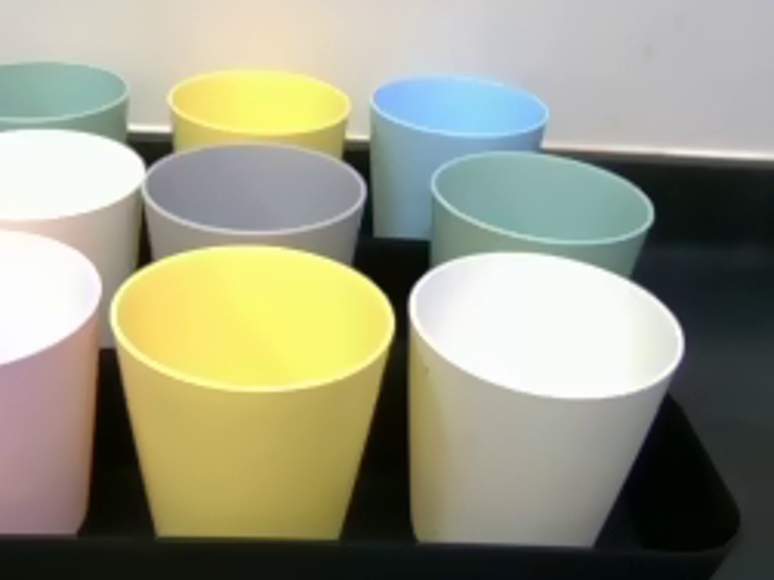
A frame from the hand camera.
If the white cup were pushed to the right in the image, would it end up nearer the photo's centre? -> no
Suppose the right side of the image were blacked out. Would the white cup be hidden? -> yes
